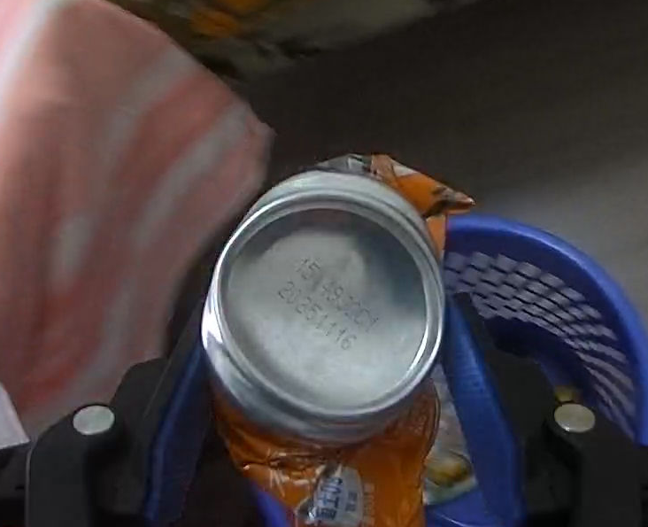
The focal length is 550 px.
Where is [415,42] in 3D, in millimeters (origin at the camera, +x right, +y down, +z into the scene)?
(137, -326, 754)

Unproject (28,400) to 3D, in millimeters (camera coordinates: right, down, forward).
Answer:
(-165, 83, 270)

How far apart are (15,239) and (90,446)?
0.658ft

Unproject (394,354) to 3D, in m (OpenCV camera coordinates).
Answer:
(0.014, 0.018, 0.107)

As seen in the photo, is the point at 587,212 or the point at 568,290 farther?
the point at 587,212

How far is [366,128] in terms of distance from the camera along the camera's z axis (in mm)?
733

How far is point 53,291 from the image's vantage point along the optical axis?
270mm

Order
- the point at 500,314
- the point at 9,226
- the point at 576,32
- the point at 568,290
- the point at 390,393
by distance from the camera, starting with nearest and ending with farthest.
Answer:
the point at 390,393 < the point at 9,226 < the point at 568,290 < the point at 500,314 < the point at 576,32

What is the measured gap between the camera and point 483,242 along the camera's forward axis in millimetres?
350

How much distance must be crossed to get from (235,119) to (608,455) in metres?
0.482

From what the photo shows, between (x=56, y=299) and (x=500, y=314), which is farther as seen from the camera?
(x=500, y=314)

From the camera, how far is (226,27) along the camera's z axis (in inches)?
18.14

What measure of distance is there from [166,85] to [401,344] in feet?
1.253

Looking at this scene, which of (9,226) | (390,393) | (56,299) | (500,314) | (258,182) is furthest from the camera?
(258,182)

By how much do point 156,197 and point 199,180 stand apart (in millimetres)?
59

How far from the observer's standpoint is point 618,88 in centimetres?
59.0

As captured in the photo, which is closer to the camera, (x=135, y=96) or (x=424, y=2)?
(x=135, y=96)

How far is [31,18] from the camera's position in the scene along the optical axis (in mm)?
282

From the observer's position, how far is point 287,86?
830mm

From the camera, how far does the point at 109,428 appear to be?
7.6cm

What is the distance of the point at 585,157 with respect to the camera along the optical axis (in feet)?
1.917

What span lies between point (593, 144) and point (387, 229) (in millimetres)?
576

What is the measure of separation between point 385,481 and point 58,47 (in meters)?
0.297
